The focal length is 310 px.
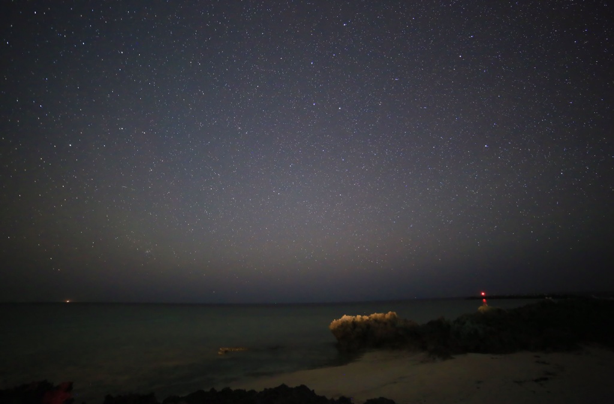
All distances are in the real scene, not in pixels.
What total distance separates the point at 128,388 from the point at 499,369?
9632 millimetres

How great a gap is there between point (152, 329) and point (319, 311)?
3705cm

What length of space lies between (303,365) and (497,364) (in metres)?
6.95

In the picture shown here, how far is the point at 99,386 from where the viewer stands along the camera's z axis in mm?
9273

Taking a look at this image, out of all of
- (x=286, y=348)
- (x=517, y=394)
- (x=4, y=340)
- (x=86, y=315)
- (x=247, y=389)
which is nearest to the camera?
(x=517, y=394)

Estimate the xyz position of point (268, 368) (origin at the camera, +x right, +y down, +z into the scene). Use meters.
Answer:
(-1.37, 5.97, 11.27)

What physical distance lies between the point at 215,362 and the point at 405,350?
7.37 metres

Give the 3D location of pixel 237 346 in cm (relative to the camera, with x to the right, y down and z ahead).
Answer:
(-362, 751, 1630)

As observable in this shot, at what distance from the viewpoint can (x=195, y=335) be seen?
69.0ft

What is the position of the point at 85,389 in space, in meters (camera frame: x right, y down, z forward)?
(-6.35, 5.37, 9.01)

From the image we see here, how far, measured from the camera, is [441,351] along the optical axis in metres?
7.93

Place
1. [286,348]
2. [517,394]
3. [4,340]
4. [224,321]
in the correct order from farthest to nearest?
[224,321]
[4,340]
[286,348]
[517,394]

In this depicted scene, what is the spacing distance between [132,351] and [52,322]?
26.6 meters

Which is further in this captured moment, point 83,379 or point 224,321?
point 224,321

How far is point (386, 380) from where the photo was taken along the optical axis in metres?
6.16

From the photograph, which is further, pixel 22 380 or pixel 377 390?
pixel 22 380

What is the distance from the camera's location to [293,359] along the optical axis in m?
12.5

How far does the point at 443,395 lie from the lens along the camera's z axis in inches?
188

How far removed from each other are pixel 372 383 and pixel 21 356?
54.6 feet

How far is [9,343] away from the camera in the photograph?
18.1m

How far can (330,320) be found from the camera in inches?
1271

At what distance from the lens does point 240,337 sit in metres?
20.1

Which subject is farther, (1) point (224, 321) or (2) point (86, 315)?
(2) point (86, 315)
